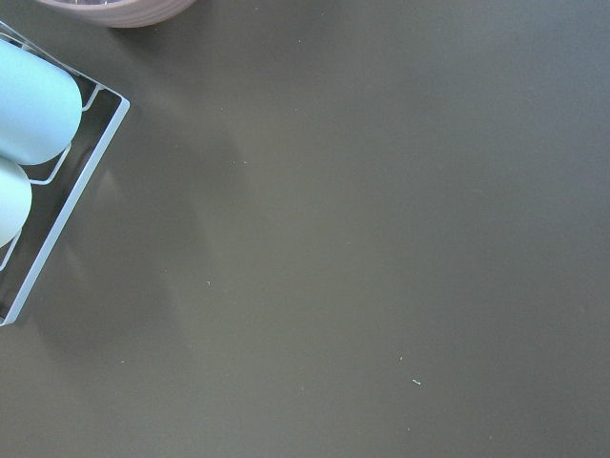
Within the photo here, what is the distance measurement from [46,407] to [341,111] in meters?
0.373

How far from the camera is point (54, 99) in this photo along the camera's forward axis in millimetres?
298

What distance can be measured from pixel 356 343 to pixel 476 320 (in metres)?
0.106

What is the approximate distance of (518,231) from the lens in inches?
15.23

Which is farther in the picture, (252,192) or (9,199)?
(252,192)

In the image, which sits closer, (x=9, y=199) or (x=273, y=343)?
(x=9, y=199)

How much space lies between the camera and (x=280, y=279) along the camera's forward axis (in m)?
0.391

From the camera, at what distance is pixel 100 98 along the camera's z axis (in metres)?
0.393

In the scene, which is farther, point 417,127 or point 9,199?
point 417,127

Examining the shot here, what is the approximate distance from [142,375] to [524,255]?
352 millimetres

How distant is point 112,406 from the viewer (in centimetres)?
39.2

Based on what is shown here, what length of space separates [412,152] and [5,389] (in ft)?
1.379

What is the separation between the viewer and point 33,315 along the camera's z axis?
396mm

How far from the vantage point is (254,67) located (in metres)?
0.397

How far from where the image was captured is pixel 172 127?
0.397 meters

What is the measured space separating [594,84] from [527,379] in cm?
26.5

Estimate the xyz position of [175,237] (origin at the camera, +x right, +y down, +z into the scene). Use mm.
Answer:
(-115, 5, 395)

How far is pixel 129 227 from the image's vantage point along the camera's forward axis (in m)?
0.396

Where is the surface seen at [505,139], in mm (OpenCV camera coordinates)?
(176, -81, 389)

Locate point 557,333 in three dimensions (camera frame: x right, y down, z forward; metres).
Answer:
(0.218, 0.088, 0.384)

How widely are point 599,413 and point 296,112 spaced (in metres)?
0.372
